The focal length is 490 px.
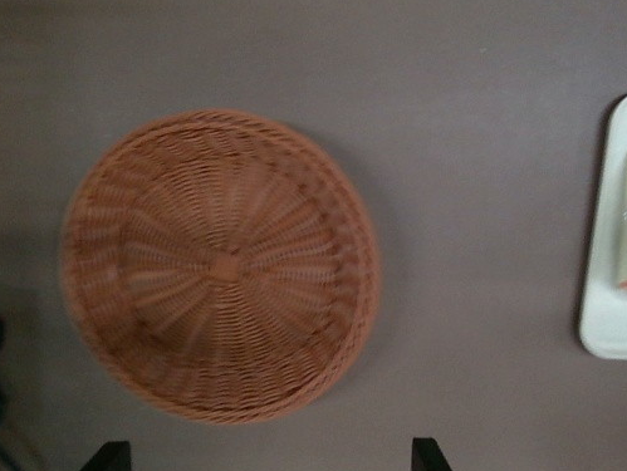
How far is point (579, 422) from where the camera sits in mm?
493

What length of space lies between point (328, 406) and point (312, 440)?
44mm

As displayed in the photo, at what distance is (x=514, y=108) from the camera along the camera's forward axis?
0.454 m

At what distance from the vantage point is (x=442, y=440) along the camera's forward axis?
50.8 cm

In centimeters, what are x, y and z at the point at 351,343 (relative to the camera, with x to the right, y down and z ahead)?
(3.5, 10.0, 44.6)

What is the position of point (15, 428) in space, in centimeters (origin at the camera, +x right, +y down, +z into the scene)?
(-32.6, 21.3, 54.5)

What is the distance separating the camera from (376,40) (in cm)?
45.6

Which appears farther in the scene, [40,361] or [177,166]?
[40,361]

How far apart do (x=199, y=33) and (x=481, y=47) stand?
0.868 ft

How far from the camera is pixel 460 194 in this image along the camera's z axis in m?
0.470

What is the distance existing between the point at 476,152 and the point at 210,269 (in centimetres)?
28.4

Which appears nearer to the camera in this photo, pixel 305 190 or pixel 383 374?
pixel 305 190

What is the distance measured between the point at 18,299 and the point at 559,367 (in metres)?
0.569

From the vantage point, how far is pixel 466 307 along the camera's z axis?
0.485m

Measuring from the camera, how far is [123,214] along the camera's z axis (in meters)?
0.483

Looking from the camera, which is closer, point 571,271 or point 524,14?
point 524,14

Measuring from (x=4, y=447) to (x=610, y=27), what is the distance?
0.756m

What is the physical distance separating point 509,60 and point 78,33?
406 mm

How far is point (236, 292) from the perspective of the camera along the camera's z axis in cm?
49.0

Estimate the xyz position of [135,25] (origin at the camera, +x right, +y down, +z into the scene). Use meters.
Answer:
(-0.167, -0.197, 0.472)

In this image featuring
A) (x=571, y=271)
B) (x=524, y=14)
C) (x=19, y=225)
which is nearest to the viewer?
(x=524, y=14)

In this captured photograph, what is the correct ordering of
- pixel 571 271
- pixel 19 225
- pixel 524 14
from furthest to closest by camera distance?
1. pixel 19 225
2. pixel 571 271
3. pixel 524 14

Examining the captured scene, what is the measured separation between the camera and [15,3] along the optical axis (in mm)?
479
